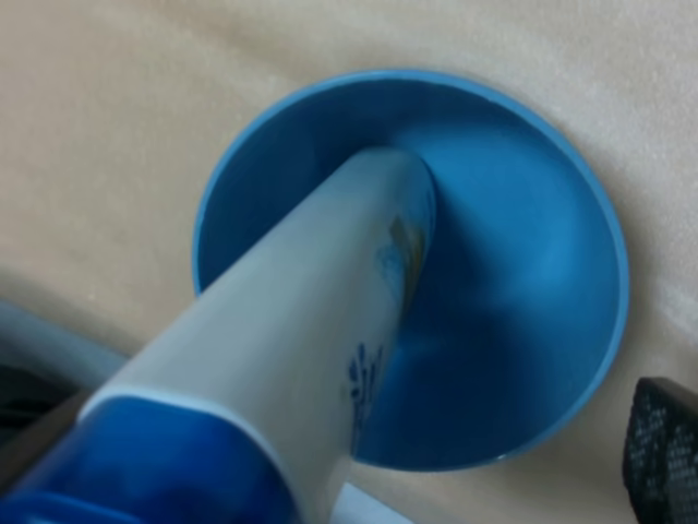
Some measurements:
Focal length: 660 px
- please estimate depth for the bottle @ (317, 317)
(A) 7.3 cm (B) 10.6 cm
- (B) 10.6 cm
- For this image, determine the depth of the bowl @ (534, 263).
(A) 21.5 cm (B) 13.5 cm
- (A) 21.5 cm
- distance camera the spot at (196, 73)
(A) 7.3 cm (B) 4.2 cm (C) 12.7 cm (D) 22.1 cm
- (D) 22.1 cm
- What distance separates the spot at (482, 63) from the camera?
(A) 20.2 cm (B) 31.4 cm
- (A) 20.2 cm
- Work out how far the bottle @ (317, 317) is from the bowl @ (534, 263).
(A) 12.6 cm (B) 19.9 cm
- (A) 12.6 cm
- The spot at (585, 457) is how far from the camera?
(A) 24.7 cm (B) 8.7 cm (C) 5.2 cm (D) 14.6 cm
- (A) 24.7 cm
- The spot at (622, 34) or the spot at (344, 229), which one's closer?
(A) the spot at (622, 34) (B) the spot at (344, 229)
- (B) the spot at (344, 229)
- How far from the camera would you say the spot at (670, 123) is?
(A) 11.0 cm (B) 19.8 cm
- (B) 19.8 cm
